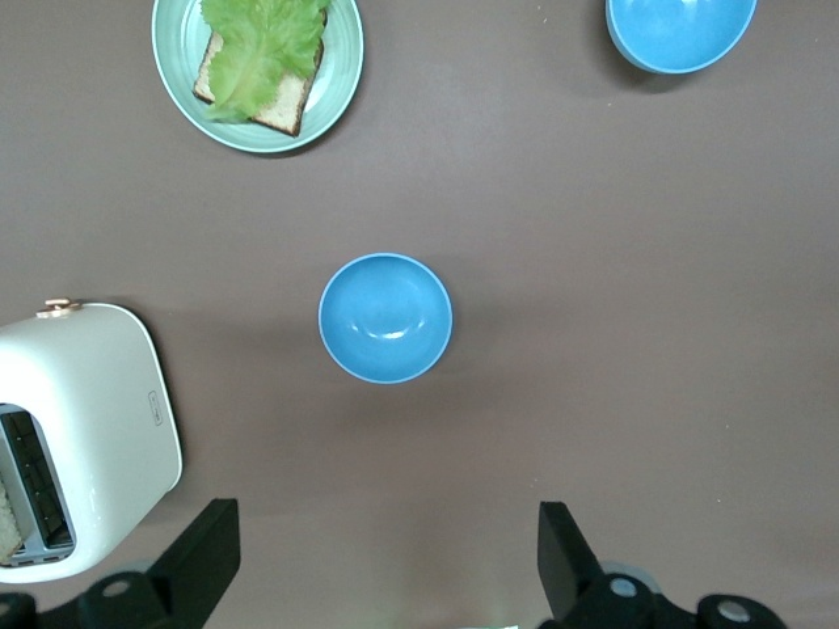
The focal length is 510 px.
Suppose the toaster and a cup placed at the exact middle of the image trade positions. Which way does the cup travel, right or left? left
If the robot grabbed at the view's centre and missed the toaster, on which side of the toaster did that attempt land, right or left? right
